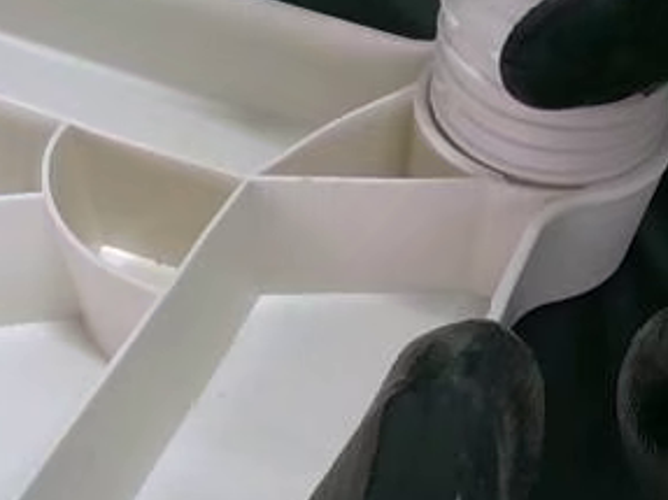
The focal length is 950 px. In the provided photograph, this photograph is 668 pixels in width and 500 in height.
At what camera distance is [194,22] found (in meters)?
0.26

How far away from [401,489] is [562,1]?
0.12 meters

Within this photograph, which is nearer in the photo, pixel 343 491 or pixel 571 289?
pixel 343 491

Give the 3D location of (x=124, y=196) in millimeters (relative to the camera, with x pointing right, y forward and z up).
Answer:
(-45, 222, 11)

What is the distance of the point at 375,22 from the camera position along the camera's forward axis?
0.948 ft

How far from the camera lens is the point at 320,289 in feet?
0.72

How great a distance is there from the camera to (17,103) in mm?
218

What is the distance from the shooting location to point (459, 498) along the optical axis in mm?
64

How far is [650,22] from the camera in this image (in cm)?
15.5

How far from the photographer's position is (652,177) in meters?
0.20

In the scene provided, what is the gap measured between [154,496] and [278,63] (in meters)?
0.12

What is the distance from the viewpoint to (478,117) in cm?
18.8

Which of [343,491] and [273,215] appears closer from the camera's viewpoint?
[343,491]

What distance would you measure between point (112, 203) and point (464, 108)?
0.08m

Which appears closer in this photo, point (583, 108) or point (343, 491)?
point (343, 491)

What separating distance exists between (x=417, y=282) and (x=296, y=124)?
0.215ft

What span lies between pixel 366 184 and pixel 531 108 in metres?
0.04

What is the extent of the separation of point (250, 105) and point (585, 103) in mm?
116

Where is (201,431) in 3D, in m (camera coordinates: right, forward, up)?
(-0.025, 0.192, -0.036)

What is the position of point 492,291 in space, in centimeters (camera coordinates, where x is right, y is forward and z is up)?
(3.5, 21.0, -0.9)

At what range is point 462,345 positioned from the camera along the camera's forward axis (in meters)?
0.09
